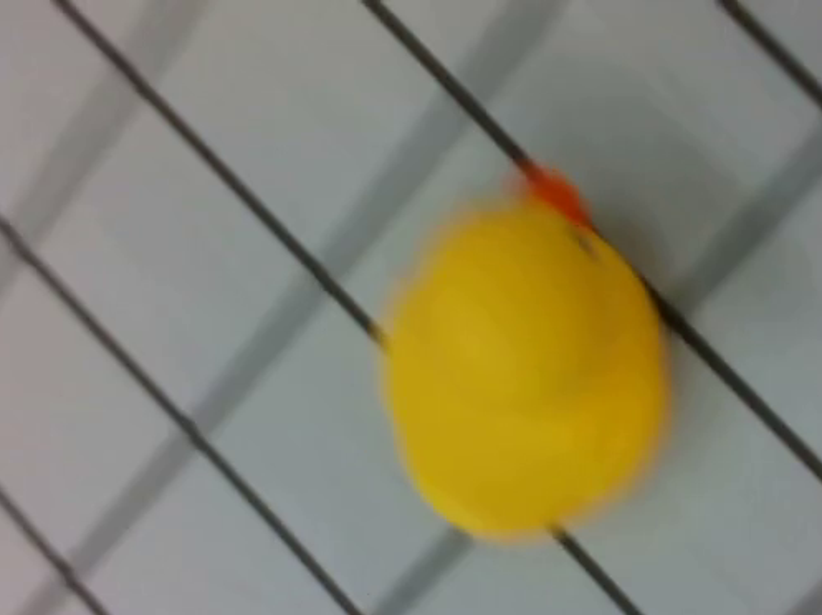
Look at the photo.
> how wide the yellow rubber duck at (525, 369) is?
I'd estimate 0.048 m.
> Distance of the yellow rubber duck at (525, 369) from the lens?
About 0.140 m.
